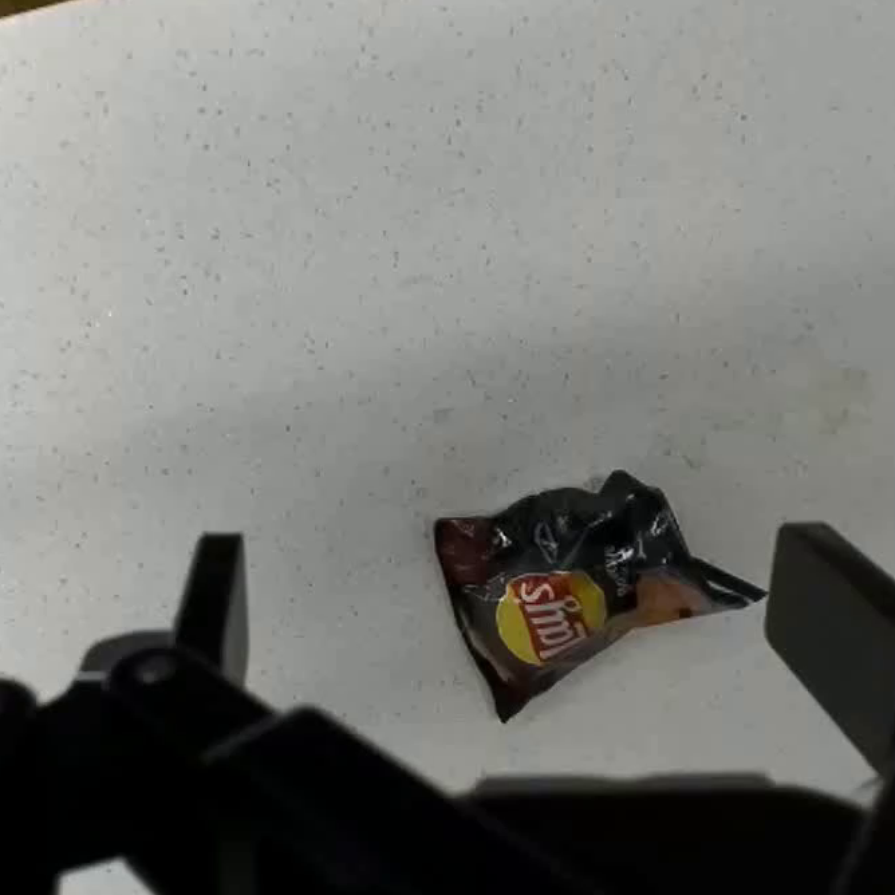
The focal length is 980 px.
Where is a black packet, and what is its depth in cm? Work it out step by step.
Position in the image: (574, 568)
Edge pixels: (457, 626), (675, 523)
Span in the image = √((675 - 457)² + (626 - 523)²) = 241 px
True span ≈ 13.4 cm
Distance = focal length · true span / span in the image = 980 · 13.4 / 241 = 54.5 cm
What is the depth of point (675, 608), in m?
0.552
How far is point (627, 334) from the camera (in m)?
0.516
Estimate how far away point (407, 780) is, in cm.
8.9
